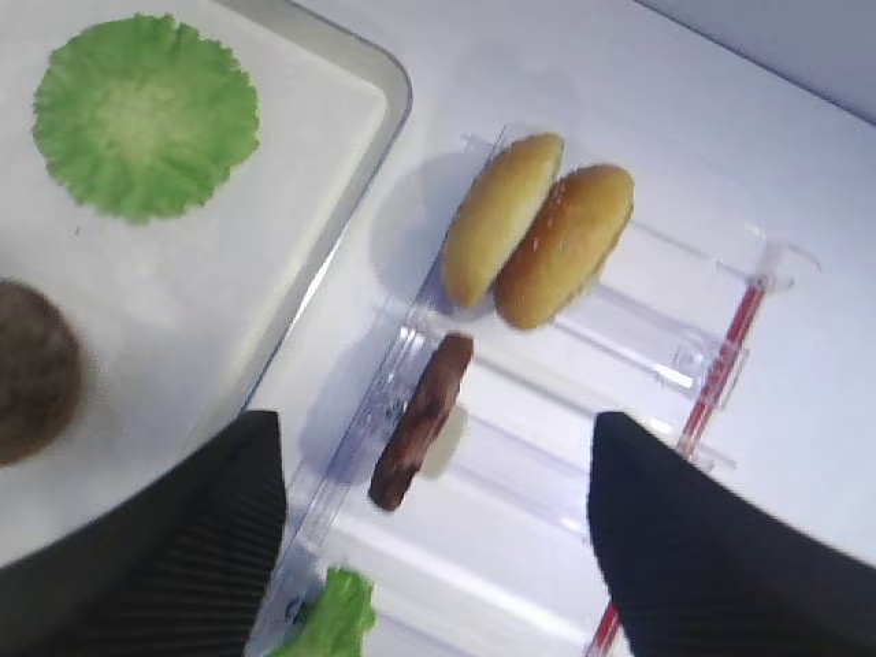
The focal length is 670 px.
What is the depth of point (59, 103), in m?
0.361
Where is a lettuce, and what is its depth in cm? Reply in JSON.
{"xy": [147, 106], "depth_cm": 36.5}
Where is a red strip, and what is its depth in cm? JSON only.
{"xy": [722, 368], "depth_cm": 38.3}
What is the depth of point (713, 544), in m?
0.075
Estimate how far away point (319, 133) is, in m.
0.375
